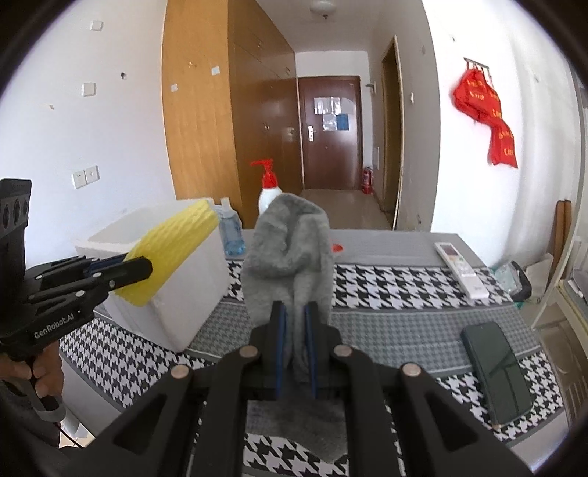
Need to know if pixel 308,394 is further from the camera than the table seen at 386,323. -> No.
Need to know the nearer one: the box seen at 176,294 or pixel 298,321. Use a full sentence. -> Between the box seen at 176,294 and pixel 298,321, the one more in the foreground is pixel 298,321.
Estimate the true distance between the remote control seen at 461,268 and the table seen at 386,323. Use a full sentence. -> The real-world distance between the remote control seen at 461,268 and the table seen at 386,323 is approximately 209 millimeters.
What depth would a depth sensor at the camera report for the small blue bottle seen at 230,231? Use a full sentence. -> The depth of the small blue bottle seen at 230,231 is 467 millimeters.
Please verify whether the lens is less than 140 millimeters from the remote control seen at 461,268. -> No.
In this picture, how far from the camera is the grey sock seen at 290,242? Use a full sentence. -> The grey sock seen at 290,242 lies at roughly 147 millimeters from the camera.
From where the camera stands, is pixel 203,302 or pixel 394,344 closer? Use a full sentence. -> Measured from the camera, the closer of pixel 203,302 and pixel 394,344 is pixel 394,344.
